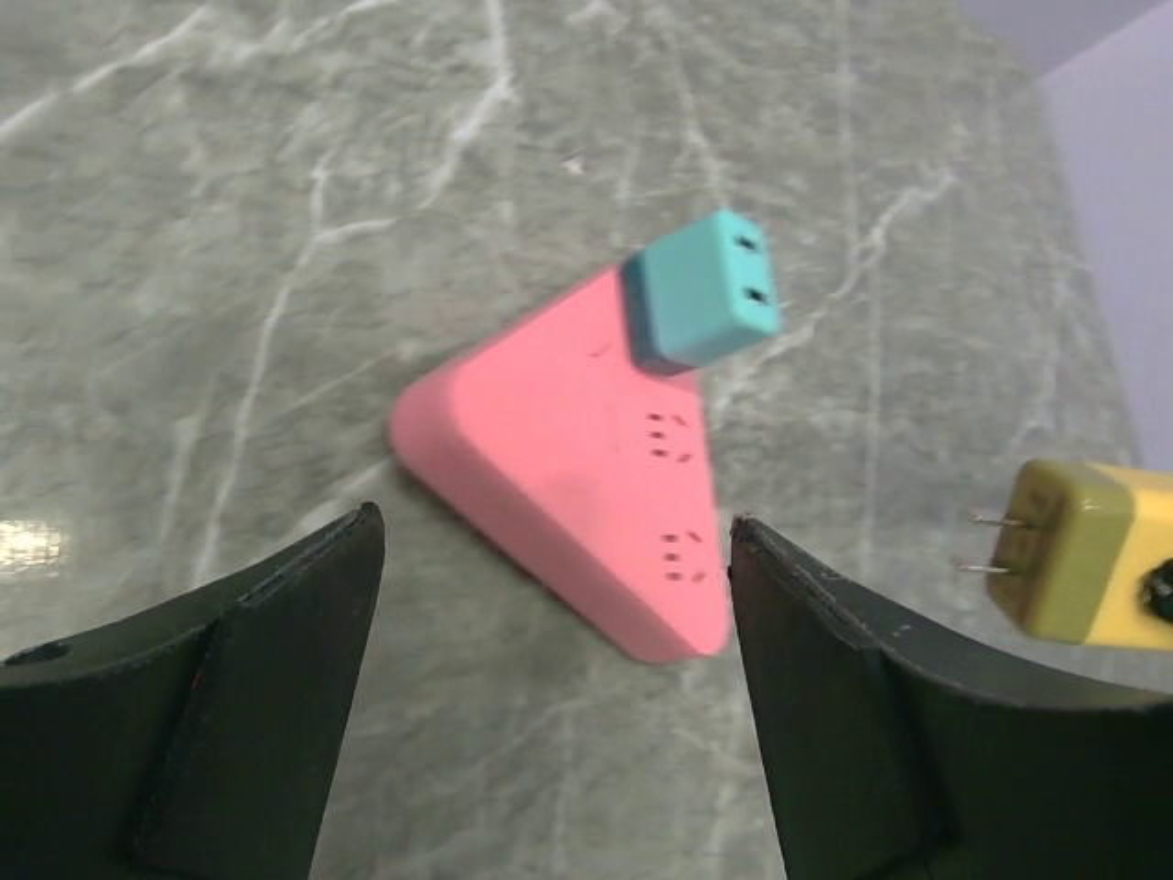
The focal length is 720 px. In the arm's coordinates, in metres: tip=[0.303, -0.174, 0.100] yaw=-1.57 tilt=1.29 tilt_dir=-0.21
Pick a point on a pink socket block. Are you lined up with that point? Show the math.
Pink socket block: pixel (572, 453)
Going straight down, the gripper lands at: (393, 581)
Gap right in the picture: about 0.034 m
Gap up in the picture: about 0.035 m
Picture right, in the arm's axes = (cos(yaw), sin(yaw)) = (cos(-1.57), sin(-1.57)) = (0.001, -1.000)
Picture up, in the arm's axes = (-sin(yaw), cos(yaw)) = (1.000, 0.001)
Move = gap right * picture right + gap up * picture up = 0.034 * (0.001, -1.000) + 0.035 * (1.000, 0.001) = (0.035, -0.034) m
Goal = tip + move = (0.303, -0.174) + (0.035, -0.034) = (0.338, -0.208) m
Distance to move = sqrt(0.035^2 + (-0.034)^2) = 0.049 m
Lined up (within 0.02 m)? 0.049 >= 0.02, so no
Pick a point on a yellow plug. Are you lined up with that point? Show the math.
Yellow plug: pixel (1076, 576)
Going straight down, the gripper lands at: (393, 581)
Gap right in the picture: about 0.108 m
Gap up in the picture: about -0.006 m
Picture right, in the arm's axes = (cos(yaw), sin(yaw)) = (cos(-1.57), sin(-1.57)) = (0.001, -1.000)
Picture up, in the arm's axes = (-sin(yaw), cos(yaw)) = (1.000, 0.001)
Move = gap right * picture right + gap up * picture up = 0.108 * (0.001, -1.000) + (-0.006) * (1.000, 0.001) = (-0.006, -0.108) m
Goal = tip + move = (0.303, -0.174) + (-0.006, -0.108) = (0.297, -0.282) m
Distance to move = sqrt((-0.006)^2 + (-0.108)^2) = 0.108 m
Lined up (within 0.02 m)? 0.108 >= 0.02, so no
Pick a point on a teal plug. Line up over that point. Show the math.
Teal plug: pixel (699, 288)
Going straight down, the gripper lands at: (393, 581)
Gap right in the picture: about 0.062 m
Gap up in the picture: about 0.088 m
Picture right, in the arm's axes = (cos(yaw), sin(yaw)) = (cos(-1.57), sin(-1.57)) = (0.001, -1.000)
Picture up, in the arm's axes = (-sin(yaw), cos(yaw)) = (1.000, 0.001)
Move = gap right * picture right + gap up * picture up = 0.062 * (0.001, -1.000) + 0.088 * (1.000, 0.001) = (0.088, -0.062) m
Goal = tip + move = (0.303, -0.174) + (0.088, -0.062) = (0.391, -0.236) m
Distance to move = sqrt(0.088^2 + (-0.062)^2) = 0.108 m
Lined up already (within 0.02 m)? 0.108 >= 0.02, so no
